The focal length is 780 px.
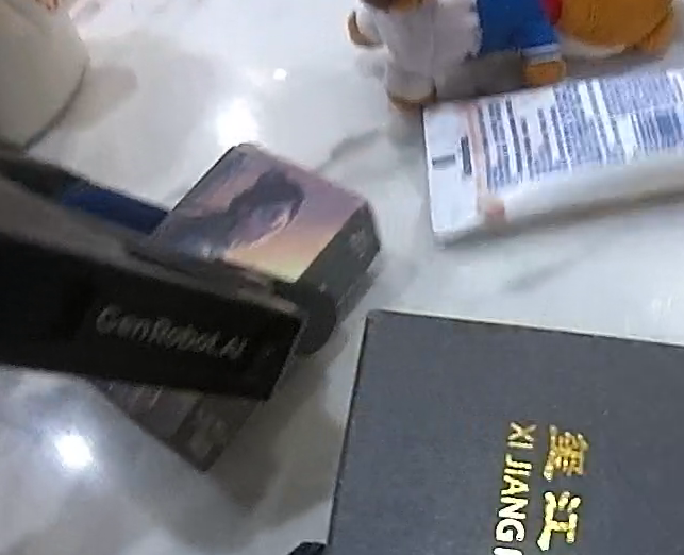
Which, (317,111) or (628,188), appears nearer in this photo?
(628,188)

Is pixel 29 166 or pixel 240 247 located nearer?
pixel 29 166

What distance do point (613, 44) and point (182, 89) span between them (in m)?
0.17

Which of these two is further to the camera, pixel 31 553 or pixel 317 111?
pixel 317 111

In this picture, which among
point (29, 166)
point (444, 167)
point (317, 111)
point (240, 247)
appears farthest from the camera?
point (317, 111)

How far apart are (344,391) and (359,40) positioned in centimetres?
12.9

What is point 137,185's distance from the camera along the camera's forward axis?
293mm

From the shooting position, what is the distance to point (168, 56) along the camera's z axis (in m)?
0.33

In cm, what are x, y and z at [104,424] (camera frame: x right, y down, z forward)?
(-7.7, 4.4, 24.3)

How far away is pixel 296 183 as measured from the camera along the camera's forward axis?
0.757 feet

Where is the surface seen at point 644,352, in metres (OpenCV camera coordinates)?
(0.050, 0.012, 0.126)

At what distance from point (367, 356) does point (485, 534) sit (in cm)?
3.6

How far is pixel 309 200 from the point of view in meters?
0.23

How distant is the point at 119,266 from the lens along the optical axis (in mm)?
123

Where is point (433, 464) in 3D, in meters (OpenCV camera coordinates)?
(0.014, 0.030, 0.124)

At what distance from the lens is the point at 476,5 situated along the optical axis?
0.24 meters

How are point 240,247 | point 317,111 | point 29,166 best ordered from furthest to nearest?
point 317,111 → point 240,247 → point 29,166

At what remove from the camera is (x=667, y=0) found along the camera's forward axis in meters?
0.25

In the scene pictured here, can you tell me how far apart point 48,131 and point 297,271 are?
0.17m

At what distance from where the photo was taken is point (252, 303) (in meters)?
0.14

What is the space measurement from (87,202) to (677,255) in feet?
0.57

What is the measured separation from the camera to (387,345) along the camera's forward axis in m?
0.14

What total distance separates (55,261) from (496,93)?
0.19m
